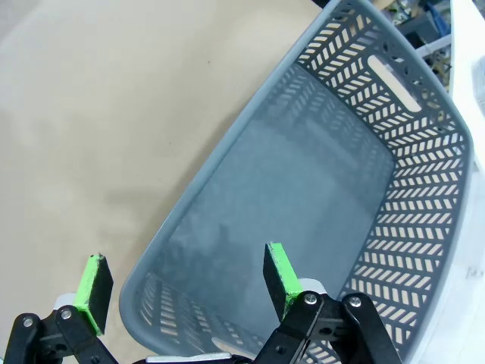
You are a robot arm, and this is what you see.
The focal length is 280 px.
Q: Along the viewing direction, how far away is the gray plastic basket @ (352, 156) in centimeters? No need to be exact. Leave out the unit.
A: 31
